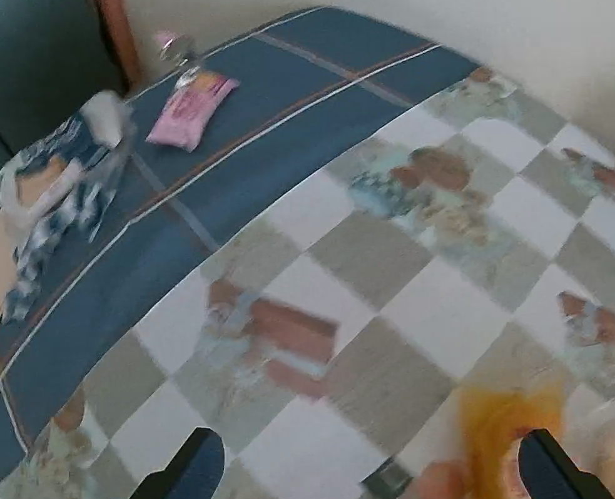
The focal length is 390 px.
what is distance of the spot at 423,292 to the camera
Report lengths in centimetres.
24.0
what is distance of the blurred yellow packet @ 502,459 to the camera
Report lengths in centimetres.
14.5
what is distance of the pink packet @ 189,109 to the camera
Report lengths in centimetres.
32.8
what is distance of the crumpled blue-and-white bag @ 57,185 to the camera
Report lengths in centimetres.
29.8
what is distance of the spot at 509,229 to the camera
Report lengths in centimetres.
26.3
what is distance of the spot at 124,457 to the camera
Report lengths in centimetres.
19.9
